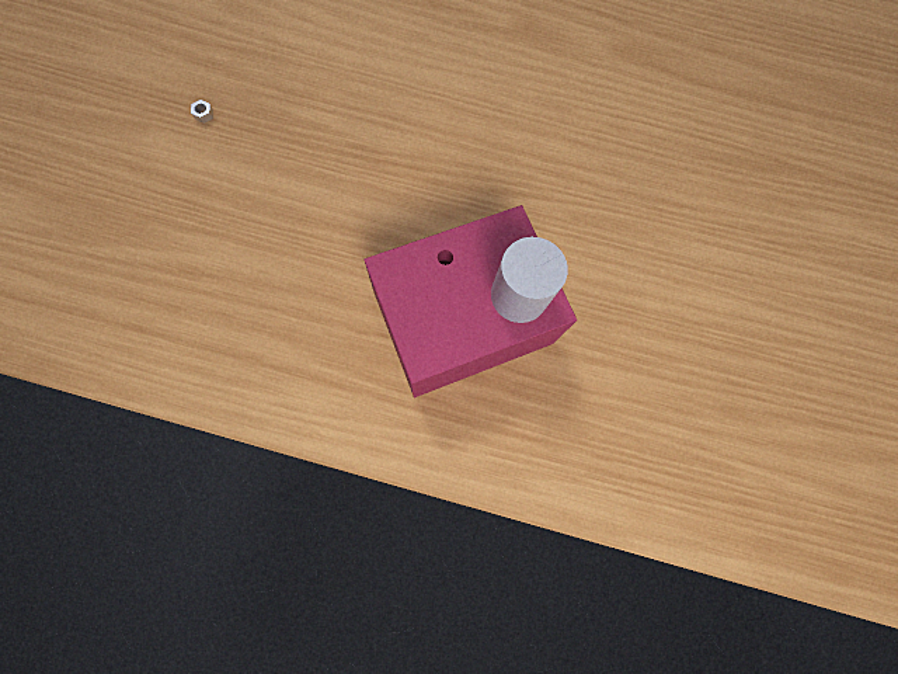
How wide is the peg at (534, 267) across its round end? 32 millimeters
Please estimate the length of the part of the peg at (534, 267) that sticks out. 39 millimeters
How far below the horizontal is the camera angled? 75°
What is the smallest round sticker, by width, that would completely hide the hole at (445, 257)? 9 millimeters
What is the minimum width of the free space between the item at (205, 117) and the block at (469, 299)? 180 millimeters
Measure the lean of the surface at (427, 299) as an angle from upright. 90°
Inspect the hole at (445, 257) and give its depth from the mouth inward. 14 millimeters
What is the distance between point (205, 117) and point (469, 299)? 245 millimeters
